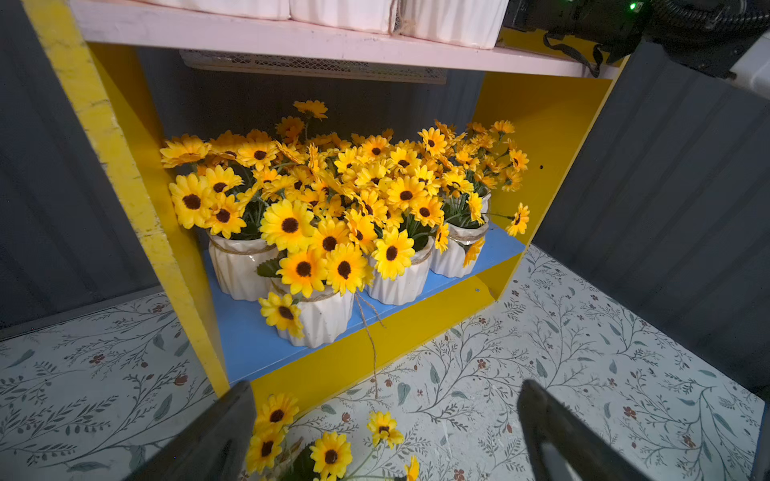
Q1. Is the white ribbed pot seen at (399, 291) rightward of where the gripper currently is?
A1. yes

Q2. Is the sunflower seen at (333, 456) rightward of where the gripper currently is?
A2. no

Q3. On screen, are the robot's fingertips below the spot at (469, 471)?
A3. no

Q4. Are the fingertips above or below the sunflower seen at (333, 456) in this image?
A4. above

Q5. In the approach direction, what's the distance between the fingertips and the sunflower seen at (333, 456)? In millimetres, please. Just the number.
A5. 68

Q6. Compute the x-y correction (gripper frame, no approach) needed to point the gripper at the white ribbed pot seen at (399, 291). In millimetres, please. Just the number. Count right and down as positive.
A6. (18, 113)

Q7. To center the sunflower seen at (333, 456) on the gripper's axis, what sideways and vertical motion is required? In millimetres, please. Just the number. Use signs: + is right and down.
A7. (-45, 176)

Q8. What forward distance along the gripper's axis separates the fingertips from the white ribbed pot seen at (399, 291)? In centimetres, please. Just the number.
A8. 20.5

